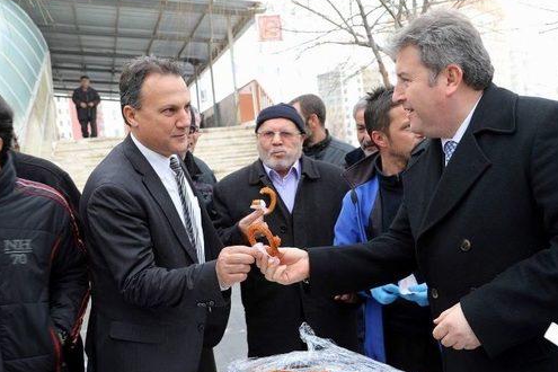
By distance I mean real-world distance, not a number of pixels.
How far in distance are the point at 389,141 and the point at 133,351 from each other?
1596mm

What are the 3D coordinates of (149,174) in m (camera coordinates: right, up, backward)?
(-0.55, 0.05, -2.29)

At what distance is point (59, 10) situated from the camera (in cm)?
1628

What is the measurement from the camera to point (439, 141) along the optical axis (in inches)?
80.0

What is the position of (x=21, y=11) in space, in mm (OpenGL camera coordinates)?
(-7608, 5157, -16089)

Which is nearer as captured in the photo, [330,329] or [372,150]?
[330,329]

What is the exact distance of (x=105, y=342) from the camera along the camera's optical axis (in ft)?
7.18

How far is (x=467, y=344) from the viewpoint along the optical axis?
160cm

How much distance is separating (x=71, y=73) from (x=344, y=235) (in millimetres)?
27972

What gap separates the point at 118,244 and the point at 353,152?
2.70 m

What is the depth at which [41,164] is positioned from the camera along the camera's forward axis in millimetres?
2651

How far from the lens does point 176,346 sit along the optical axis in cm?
215

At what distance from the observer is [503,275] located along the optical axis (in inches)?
63.0

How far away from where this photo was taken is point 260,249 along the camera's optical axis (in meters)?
2.01

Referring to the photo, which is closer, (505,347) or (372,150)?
(505,347)

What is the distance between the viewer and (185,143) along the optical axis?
2457 mm

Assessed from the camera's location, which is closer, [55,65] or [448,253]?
[448,253]

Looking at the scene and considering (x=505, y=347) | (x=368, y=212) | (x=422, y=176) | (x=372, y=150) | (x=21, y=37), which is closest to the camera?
(x=505, y=347)

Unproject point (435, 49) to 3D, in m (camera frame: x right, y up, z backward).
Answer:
(0.53, 0.46, -1.82)

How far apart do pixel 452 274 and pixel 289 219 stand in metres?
1.47

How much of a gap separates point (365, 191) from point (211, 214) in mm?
1128

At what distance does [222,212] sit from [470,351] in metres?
1.89

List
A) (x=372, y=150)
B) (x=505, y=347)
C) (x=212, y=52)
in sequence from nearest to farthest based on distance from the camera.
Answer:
1. (x=505, y=347)
2. (x=372, y=150)
3. (x=212, y=52)
